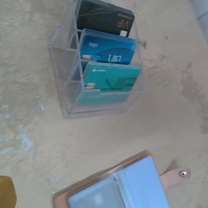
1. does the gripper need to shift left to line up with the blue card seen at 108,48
yes
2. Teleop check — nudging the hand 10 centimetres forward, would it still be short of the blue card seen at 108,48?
yes
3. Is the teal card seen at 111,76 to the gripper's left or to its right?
left
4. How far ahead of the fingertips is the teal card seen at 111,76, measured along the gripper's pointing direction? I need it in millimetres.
189 millimetres
